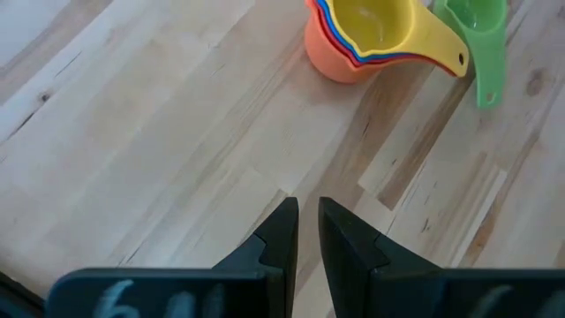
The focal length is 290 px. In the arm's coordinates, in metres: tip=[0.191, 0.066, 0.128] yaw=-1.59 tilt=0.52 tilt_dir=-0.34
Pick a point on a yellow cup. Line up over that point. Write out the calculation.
Yellow cup: pixel (387, 26)
Spot straight below the gripper: (267, 207)
Offset right in the image ≈ 0.097 m
Offset up in the image ≈ 0.154 m
Image right, in the arm's axes = (cos(yaw), sin(yaw)) = (cos(-1.59), sin(-1.59)) = (-0.019, -1.000)
Image up, in the arm's axes = (-sin(yaw), cos(yaw)) = (1.000, -0.019)
Move = offset right × image right + offset up × image up = 0.097 × (-0.019, -1.000) + 0.154 × (1.000, -0.019) = (0.152, -0.100) m
Goal = tip + move = (0.191, 0.066) + (0.152, -0.100) = (0.343, -0.034) m
Length of the move = √(0.152² + (-0.100)²) = 0.182 m
Lined up before the move (within 0.02 m)? 0.182 ≥ 0.02, so no
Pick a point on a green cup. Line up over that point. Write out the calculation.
Green cup: pixel (475, 17)
Spot straight below the gripper: (267, 207)
Offset right in the image ≈ 0.219 m
Offset up in the image ≈ 0.199 m
Image right, in the arm's axes = (cos(yaw), sin(yaw)) = (cos(-1.59), sin(-1.59)) = (-0.019, -1.000)
Image up, in the arm's axes = (-sin(yaw), cos(yaw)) = (1.000, -0.019)
Move = offset right × image right + offset up × image up = 0.219 × (-0.019, -1.000) + 0.199 × (1.000, -0.019) = (0.195, -0.223) m
Goal = tip + move = (0.191, 0.066) + (0.195, -0.223) = (0.386, -0.157) m
Length of the move = √(0.195² + (-0.223)²) = 0.296 m
Lined up before the move (within 0.02 m)? 0.296 ≥ 0.02, so no
